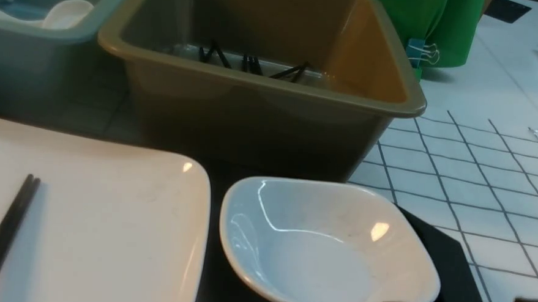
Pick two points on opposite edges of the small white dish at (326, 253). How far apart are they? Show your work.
Actual span ~ 13.1 cm
Opposite edges: (221, 240), (430, 259)
Span in the image = sqrt((430 - 221)**2 + (259 - 240)**2) = 210 px
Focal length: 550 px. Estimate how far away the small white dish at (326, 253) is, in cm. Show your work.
Distance = focal length * actual span / span in the image = 550 * 13.1 / 210 = 34.3 cm
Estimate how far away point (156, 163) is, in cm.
38.4
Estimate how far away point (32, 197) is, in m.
0.35
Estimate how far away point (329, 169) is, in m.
0.43
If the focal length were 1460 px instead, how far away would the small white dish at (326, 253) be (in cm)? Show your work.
Distance = focal length * actual span / span in the image = 1460 * 13.1 / 210 = 91.1 cm
